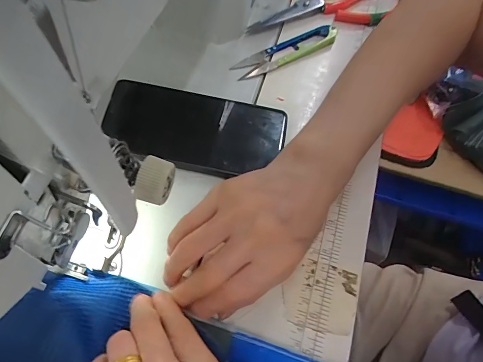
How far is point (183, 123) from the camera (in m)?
0.289
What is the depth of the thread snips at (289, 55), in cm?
34.3
